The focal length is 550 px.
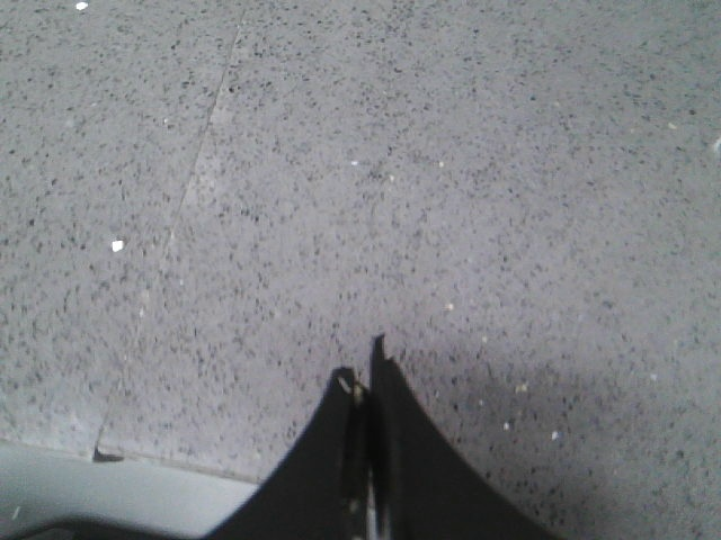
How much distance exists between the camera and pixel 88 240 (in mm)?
243

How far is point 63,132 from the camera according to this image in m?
0.260

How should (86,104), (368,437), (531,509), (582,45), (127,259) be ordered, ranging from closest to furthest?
(368,437) < (531,509) < (127,259) < (86,104) < (582,45)

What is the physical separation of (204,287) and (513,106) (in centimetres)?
17.6

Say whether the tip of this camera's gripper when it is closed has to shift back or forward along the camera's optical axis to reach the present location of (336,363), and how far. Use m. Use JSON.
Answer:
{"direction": "forward", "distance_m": 0.116}

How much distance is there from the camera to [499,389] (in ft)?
0.769

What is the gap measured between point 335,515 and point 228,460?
166 mm

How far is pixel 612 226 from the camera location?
26.4 centimetres

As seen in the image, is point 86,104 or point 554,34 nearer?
point 86,104

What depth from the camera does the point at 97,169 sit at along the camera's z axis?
10.03 inches

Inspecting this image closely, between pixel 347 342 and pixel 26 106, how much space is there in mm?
187

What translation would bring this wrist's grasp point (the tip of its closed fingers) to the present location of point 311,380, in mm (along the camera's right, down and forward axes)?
(-22, 19, 113)

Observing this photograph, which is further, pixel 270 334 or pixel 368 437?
pixel 270 334

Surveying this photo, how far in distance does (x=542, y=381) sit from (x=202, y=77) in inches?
8.41

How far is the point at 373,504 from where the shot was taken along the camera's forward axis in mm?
111

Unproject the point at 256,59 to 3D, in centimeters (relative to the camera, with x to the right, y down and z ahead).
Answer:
(-5.1, -10.0, 28.1)

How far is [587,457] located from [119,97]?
0.264 m

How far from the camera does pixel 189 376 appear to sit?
0.227 metres

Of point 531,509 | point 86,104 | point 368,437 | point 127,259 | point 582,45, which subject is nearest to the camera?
point 368,437

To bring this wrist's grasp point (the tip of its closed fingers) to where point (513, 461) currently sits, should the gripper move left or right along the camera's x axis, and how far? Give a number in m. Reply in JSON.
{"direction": "right", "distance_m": 0.060}

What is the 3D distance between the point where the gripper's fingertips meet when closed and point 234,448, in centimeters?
12.2

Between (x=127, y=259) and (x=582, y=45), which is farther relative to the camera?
(x=582, y=45)

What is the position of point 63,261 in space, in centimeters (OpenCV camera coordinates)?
(-12.5, 0.2, 23.9)

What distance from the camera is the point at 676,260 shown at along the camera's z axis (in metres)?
0.261

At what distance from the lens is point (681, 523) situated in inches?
8.72

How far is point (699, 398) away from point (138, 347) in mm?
238

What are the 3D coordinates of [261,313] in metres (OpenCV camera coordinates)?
(-0.041, 0.024, 0.238)
